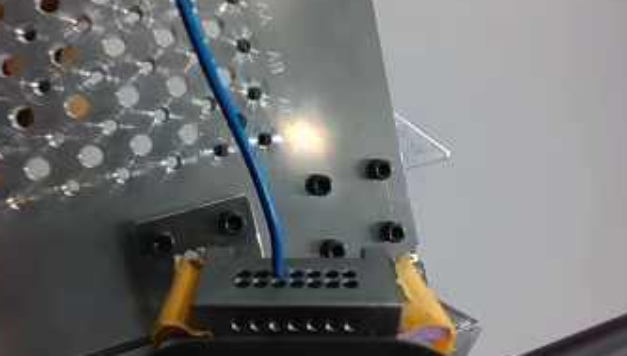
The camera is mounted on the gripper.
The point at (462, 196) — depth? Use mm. The depth is 318 mm.
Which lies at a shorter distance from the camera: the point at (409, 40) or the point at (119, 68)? Should be the point at (119, 68).
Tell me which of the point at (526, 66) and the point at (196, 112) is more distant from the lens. The point at (526, 66) is more distant.
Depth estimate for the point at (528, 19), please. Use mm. I'd say 323 mm.
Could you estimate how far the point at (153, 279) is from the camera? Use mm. I'd estimate 227 mm.
